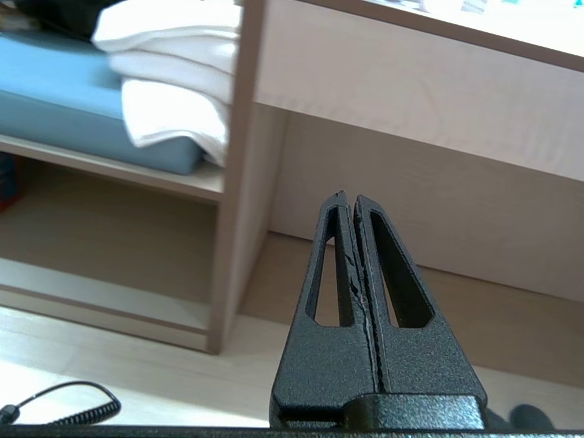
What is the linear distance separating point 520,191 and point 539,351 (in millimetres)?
472

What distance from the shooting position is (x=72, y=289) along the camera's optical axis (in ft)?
3.02

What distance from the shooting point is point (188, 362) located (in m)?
0.89

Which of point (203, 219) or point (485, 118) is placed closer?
point (485, 118)

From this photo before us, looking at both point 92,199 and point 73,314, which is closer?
point 73,314

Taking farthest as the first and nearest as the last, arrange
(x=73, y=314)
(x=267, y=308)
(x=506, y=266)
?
1. (x=506, y=266)
2. (x=267, y=308)
3. (x=73, y=314)

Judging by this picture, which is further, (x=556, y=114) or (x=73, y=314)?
(x=73, y=314)

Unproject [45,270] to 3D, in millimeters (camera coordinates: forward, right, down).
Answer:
(951, -566, 119)

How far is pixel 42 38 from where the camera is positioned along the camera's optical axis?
2.976 ft

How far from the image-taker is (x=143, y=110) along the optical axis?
68.1cm

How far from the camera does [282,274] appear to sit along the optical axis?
118.4 cm

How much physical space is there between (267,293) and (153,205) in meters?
0.45

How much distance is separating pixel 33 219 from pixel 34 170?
0.24 m

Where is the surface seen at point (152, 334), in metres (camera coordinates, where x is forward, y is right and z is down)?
(0.915, -0.313, 0.262)

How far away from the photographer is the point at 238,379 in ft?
2.88

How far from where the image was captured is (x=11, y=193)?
44.03 inches

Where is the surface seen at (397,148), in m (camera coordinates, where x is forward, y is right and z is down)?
(1.131, 0.311, -0.206)

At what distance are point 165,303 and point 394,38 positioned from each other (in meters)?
0.73

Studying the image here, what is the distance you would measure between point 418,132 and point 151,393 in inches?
28.42

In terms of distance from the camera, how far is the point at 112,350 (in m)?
0.89

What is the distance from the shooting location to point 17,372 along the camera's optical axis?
81.6 centimetres

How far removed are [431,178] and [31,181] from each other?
3.896ft

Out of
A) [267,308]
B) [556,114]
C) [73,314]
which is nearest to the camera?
[556,114]
